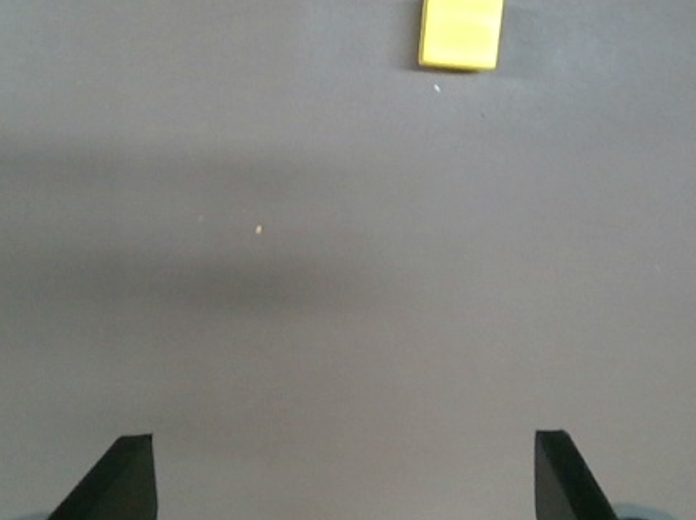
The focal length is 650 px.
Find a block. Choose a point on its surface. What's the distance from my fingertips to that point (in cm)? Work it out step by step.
Where the fingertips would meet: at (345, 444), depth: about 16.4 cm
Block: at (461, 30), depth: about 43.1 cm
Forward = object depth - fingertip depth = 43.1 - 16.4 = 26.7 cm
Right of the fingertips: about 6.0 cm
Down from the fingertips: about -17.9 cm
Distance = sqrt(forward^2 + right^2 + down^2) = sqrt(26.7^2 + 6.0^2 + (-17.9)^2) = 32.7 cm
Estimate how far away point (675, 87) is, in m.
0.482
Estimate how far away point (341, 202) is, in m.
0.493
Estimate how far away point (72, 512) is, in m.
0.116
